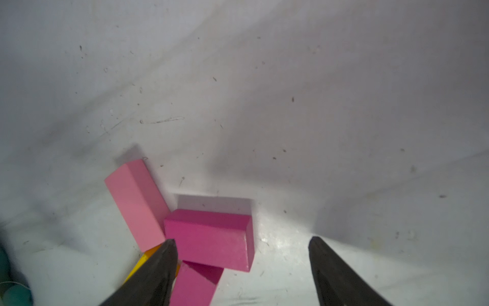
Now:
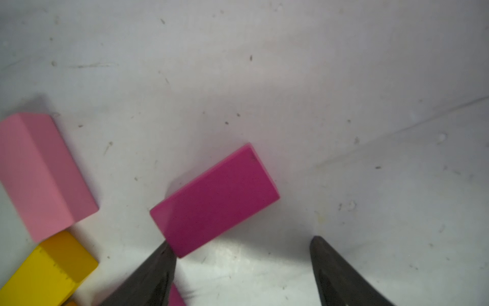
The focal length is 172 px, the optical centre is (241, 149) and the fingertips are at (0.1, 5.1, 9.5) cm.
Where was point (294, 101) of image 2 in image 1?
[338, 134]
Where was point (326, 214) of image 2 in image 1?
[381, 241]
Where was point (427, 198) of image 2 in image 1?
out of view
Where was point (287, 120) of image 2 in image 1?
[333, 153]
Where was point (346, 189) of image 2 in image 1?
[403, 218]
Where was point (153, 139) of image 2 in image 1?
[214, 174]
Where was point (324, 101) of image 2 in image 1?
[371, 133]
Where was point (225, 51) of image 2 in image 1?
[268, 96]
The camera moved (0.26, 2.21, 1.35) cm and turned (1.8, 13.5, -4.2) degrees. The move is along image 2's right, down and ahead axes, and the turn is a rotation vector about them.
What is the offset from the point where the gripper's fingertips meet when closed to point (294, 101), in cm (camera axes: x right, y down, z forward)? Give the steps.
Match in image 1: (338, 134)
Lens distortion: small
Corrected for the turn = (338, 134) rotated by (-1.8, -13.5, 4.2) degrees = (291, 146)
Parallax in y = 146 − 101 = 45 px
Pixels from centre = 146 − 149 = -3 px
Depth = (focal length × move down − pixels from centre × move ahead) ÷ parallax = (172 × 2.21 − (-3) × 1.35) ÷ 45 = (380.12 − (-4.05)) ÷ 45 = 384.17 ÷ 45 = 8.5 cm
Right of the camera ≈ 2.6 cm
Down from the camera ≈ -2.2 cm
Offset = (right, down, depth) − fingertips = (2.6, -2.2, 8.5) − (0.1, 5.1, 9.5) = (2.5, -7.3, -1.0) cm
Is that point where the fingertips would close? no
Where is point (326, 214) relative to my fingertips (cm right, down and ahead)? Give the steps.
Match in image 1: (381, 241)
Lens distortion: small
Corrected for the turn = (381, 241) rotated by (-1.8, -13.5, 4.2) degrees = (319, 242)
Parallax in y = 242 − 214 = 28 px
Pixels from centre = 242 − 149 = 93 px
Depth = (focal length × move down − pixels from centre × move ahead) ÷ parallax = (172 × 2.21 − 93 × 1.35) ÷ 28 = (380.12 − 125.55) ÷ 28 = 254.57 ÷ 28 = 9.1 cm
Right of the camera ≈ 4.5 cm
Down from the camera ≈ 3.2 cm
Offset = (right, down, depth) − fingertips = (4.5, 3.2, 9.1) − (0.1, 5.1, 9.5) = (4.4, -1.9, -0.4) cm
Is that point where the fingertips would close? no
